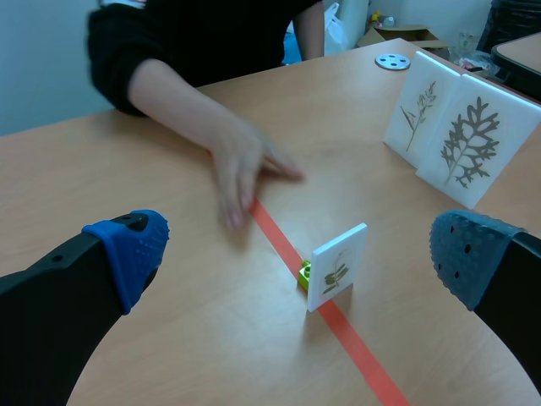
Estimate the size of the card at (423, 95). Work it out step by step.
True span ≈ 14.1 cm
Edge pixels: (397, 152), (439, 62)
Span in pixels = √((439 - 397)² + (152 - 62)²) = 99 px
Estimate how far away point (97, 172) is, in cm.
47.2
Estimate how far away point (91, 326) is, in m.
0.08
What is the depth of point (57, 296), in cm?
7.1
